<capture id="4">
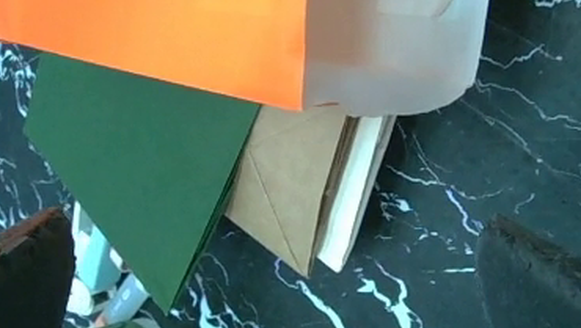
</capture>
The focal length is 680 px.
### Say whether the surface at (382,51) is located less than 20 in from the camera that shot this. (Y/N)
Y

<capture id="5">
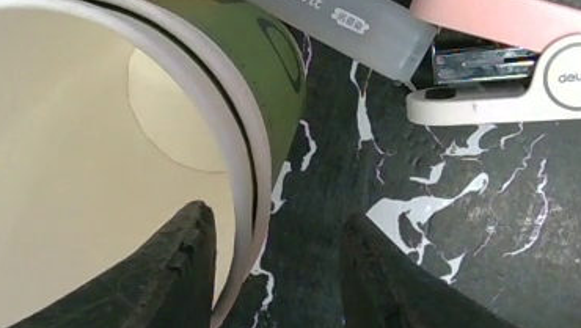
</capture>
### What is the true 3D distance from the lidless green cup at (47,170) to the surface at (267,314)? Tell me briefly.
About 5.2 in, straight-line.

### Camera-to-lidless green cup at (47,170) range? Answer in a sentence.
Its depth is about 7.4 in.

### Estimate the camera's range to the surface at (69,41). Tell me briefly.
7.2 in or so.

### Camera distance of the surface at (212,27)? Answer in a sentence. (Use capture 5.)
I'd estimate 6.5 in.

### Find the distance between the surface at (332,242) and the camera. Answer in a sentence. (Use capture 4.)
The surface at (332,242) sits about 14.6 in away.

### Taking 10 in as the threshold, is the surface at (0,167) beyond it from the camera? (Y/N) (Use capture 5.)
N

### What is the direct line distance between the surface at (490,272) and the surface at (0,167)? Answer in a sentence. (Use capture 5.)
It's about 7.0 in.

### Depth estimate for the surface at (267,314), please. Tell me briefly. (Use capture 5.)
About 11.4 in from the camera.

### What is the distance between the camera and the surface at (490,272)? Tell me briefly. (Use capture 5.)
Somewhere near 10.2 in.

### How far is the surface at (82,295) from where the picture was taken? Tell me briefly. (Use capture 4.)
Depth: 22.1 in.

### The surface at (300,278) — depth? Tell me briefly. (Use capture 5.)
About 11.0 in.

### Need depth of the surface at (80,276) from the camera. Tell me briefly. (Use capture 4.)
21.8 in from the camera.

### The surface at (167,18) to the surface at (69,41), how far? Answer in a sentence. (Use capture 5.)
That's roughly 2.0 in.

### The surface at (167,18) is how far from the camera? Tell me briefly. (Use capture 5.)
Somewhere near 5.7 in.

